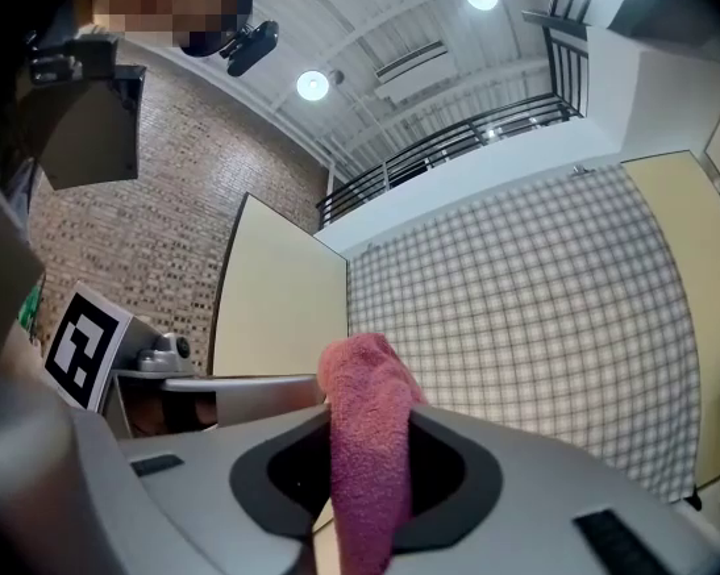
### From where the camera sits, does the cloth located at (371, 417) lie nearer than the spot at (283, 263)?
yes

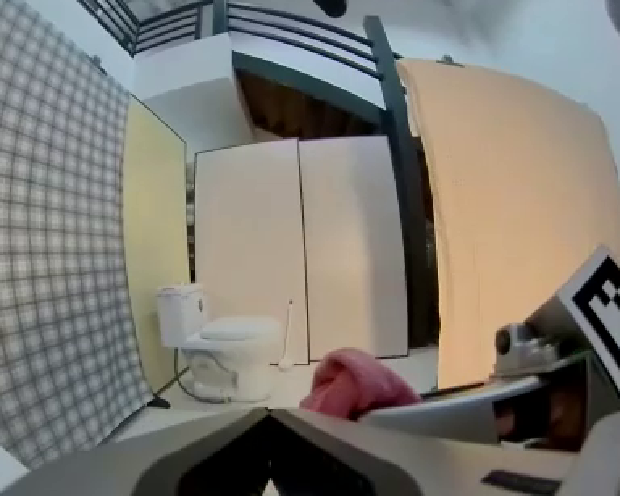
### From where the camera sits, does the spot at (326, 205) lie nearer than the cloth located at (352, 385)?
no

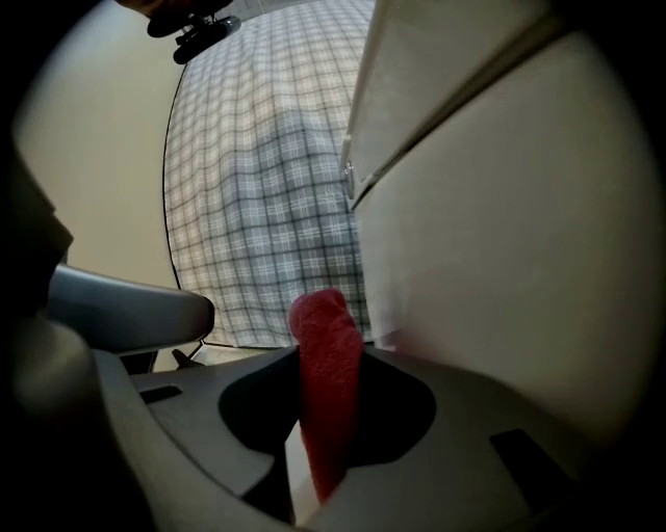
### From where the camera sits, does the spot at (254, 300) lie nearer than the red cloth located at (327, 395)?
no

